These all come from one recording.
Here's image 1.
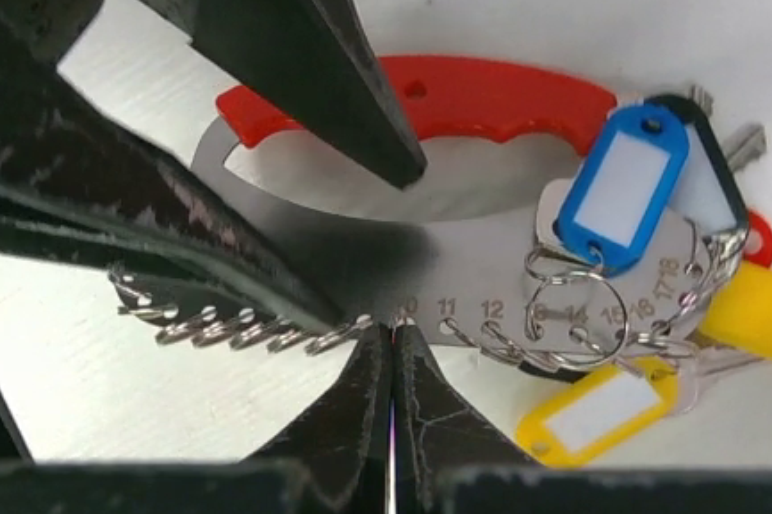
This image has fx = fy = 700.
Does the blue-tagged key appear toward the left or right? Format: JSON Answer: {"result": "right"}
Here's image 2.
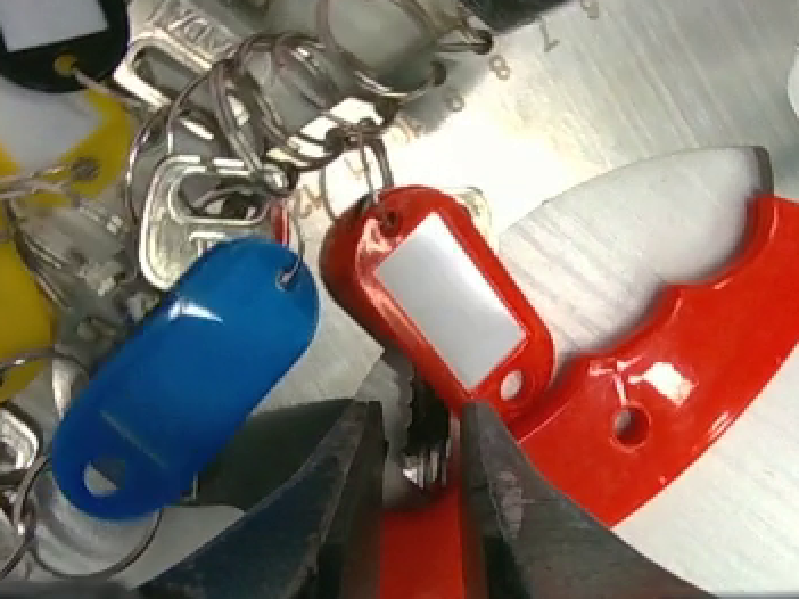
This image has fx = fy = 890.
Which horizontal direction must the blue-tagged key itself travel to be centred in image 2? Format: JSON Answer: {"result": "right"}
